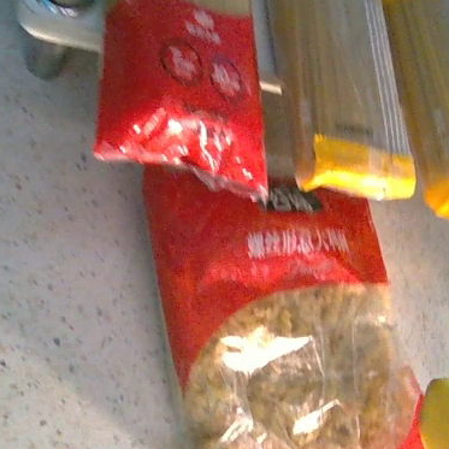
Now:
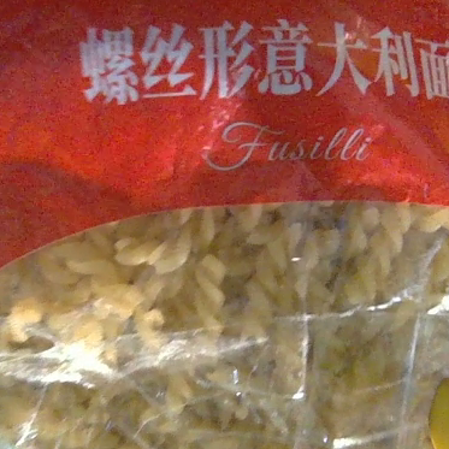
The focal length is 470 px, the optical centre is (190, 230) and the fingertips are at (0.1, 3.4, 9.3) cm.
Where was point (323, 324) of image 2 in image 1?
[325, 330]
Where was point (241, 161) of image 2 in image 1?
[293, 275]
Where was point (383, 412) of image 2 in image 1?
[348, 363]
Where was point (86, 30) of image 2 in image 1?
[248, 233]
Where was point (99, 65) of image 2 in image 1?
[253, 245]
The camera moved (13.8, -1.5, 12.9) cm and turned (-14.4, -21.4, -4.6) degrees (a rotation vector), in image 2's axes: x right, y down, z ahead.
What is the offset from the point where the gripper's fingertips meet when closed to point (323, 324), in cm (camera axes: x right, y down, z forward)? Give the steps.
In image 1: (325, 330)
Lens distortion: small
With the camera's turn undone = (325, 330) rotated by (14.4, 21.4, 4.6) degrees = (537, 237)
Disparity in x = 537 - 323 = 214 px
Pixels from centre = 537 - 190 = 347 px
Depth = (focal length * move right - pixels from centre * move ahead) / disparity = (470 * 13.8 - 347 * 12.9) / 214 = (6486 - 4476.3) / 214 = 2009.7 / 214 = 9.4 cm
Right of the camera = (x - centre x) * depth / focal length = (323 - 190) * 9.4 / 470 = 2.7 cm
Down from the camera = (y - centre y) * depth / focal length = (324 - 230) * 9.4 / 470 = 1.9 cm
Offset = (right, down, depth) - fingertips = (2.7, 1.9, 9.4) - (0.1, 3.4, 9.3) = (2.6, -1.5, 0.1) cm
Between the fingers? maybe
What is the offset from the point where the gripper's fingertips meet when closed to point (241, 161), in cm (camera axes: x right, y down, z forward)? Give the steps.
In image 1: (293, 275)
Lens distortion: small
With the camera's turn undone = (293, 275) rotated by (14.4, 21.4, 4.6) degrees = (506, 170)
Disparity in x = 506 - 241 = 265 px
Pixels from centre = 506 - 190 = 316 px
Depth = (focal length * move right - pixels from centre * move ahead) / disparity = (470 * 13.8 - 316 * 12.9) / 265 = (6486 - 4076.4) / 265 = 2409.6 / 265 = 9.1 cm
Right of the camera = (x - centre x) * depth / focal length = (241 - 190) * 9.1 / 470 = 1.0 cm
Down from the camera = (y - centre y) * depth / focal length = (161 - 230) * 9.1 / 470 = -1.3 cm
Offset = (right, down, depth) - fingertips = (1.0, -1.3, 9.1) - (0.1, 3.4, 9.3) = (0.9, -4.7, -0.2) cm
Between the fingers? no
